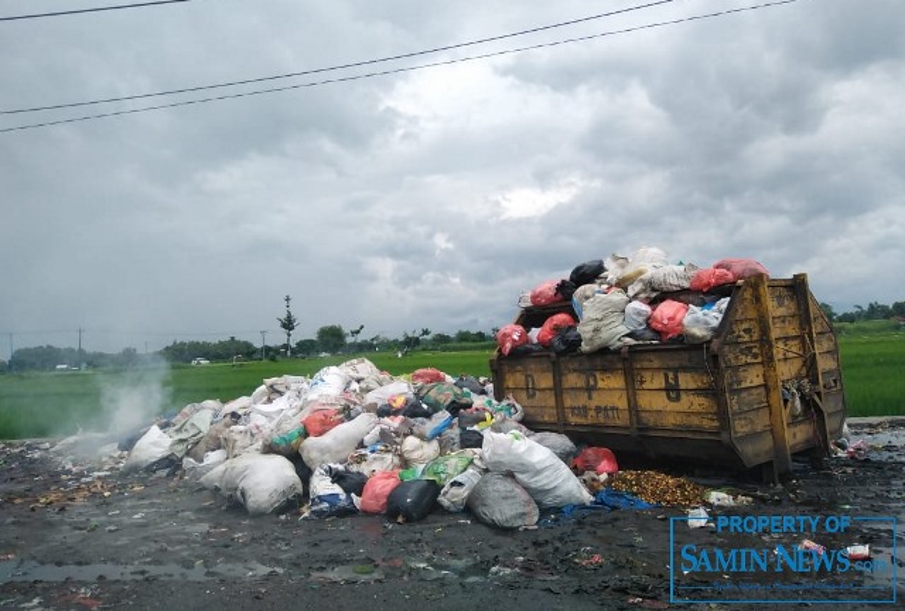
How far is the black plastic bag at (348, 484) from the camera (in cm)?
573.8
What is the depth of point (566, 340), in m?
6.457
